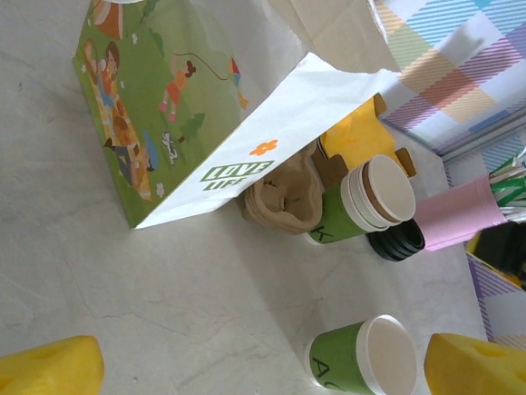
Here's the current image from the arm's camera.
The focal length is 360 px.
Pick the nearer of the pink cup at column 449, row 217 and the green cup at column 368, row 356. green cup
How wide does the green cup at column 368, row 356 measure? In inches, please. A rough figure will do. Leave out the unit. 3
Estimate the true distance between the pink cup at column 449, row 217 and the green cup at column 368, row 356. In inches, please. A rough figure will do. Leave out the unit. 16
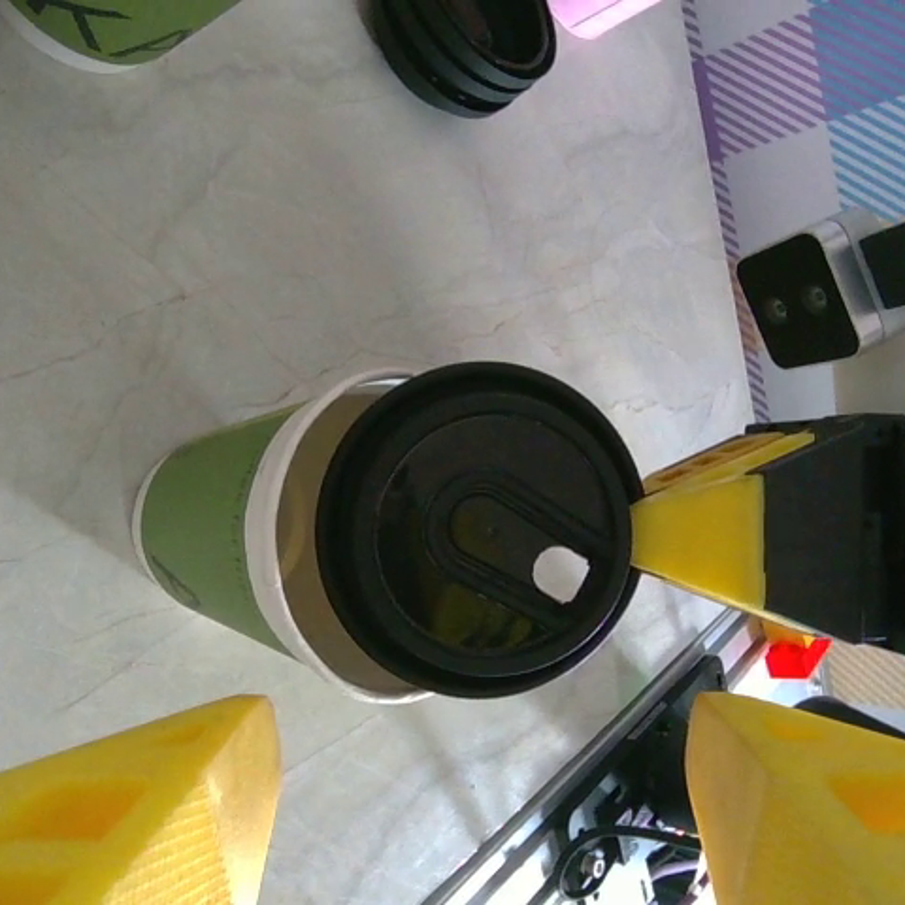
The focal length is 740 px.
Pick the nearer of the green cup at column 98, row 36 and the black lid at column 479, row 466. black lid
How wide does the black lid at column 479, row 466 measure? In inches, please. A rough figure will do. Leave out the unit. 3
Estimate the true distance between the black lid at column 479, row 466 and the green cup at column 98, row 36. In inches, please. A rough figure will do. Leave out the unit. 7
